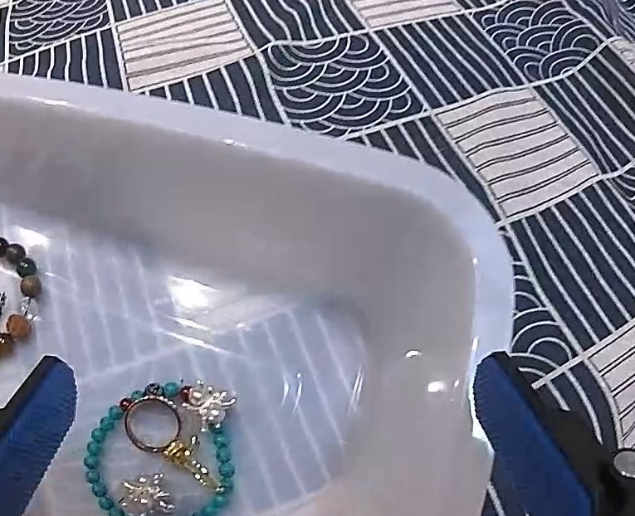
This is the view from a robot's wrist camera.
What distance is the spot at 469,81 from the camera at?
It's 27 centimetres away.
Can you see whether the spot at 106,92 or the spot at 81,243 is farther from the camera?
The spot at 81,243, it's more distant.
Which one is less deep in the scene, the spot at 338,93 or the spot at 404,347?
I'd say the spot at 404,347.
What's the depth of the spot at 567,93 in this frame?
Depth: 28 centimetres.
